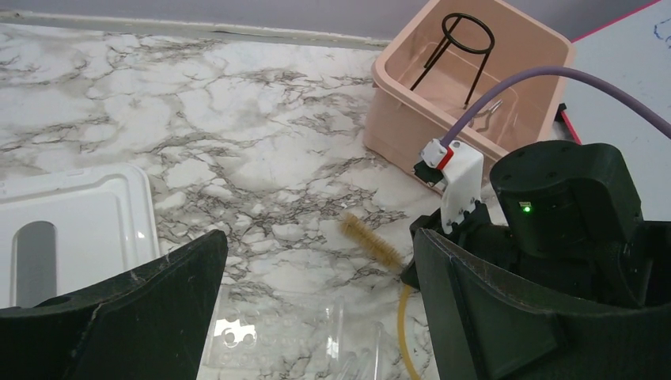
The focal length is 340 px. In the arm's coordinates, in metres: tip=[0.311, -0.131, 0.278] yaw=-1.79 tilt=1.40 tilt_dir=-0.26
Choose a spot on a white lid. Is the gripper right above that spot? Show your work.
White lid: at (89, 241)
Spot straight below the gripper: (276, 330)
Offset right in the image ≈ -0.203 m
Offset up in the image ≈ 0.080 m
Image right, in the arm's axes = (cos(yaw), sin(yaw)) = (cos(-1.79), sin(-1.79)) = (-0.217, -0.976)
Image up, in the arm's axes = (-sin(yaw), cos(yaw)) = (0.976, -0.217)
Move = offset right × image right + offset up × image up = -0.203 × (-0.217, -0.976) + 0.080 × (0.976, -0.217) = (0.122, 0.181) m
New position = tip + move = (0.311, -0.131) + (0.122, 0.181) = (0.433, 0.050) m
Distance to move = √(0.122² + 0.181²) = 0.218 m
Lined up (within 0.02 m)? 0.218 ≥ 0.02, so no
